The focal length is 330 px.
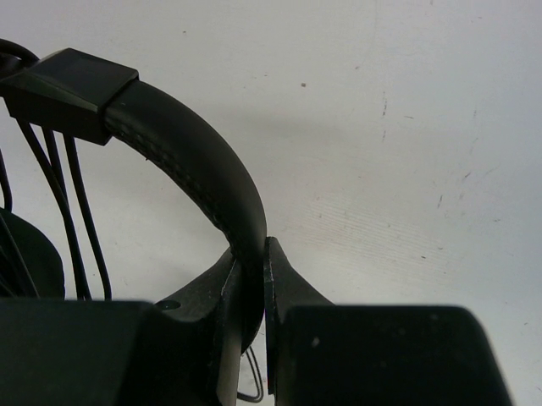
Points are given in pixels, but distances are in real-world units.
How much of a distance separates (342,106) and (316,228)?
164 mm

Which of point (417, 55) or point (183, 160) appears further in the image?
point (417, 55)

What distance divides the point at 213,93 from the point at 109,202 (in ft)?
0.707

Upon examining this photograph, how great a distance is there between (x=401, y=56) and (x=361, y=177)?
0.172 metres

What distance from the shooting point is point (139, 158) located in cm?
47.6

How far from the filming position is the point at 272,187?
431 mm

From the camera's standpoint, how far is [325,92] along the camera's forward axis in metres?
0.441

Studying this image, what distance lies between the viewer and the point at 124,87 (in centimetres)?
8.5

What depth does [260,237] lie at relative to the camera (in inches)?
4.28

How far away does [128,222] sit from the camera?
46.0 cm

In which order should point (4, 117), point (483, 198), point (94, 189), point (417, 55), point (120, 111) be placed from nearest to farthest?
1. point (120, 111)
2. point (483, 198)
3. point (417, 55)
4. point (94, 189)
5. point (4, 117)

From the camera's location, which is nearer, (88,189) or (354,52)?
(354,52)

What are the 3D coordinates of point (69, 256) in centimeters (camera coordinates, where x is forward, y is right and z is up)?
(46.8, -28.8, -6.9)

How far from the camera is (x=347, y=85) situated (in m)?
0.436

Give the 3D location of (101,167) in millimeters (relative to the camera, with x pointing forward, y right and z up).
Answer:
(485, -250, 59)

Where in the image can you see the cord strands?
(69, 222)

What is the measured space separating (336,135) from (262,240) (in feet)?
1.133

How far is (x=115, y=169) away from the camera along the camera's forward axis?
0.480 m

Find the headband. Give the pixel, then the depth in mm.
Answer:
[186,161], 88 mm
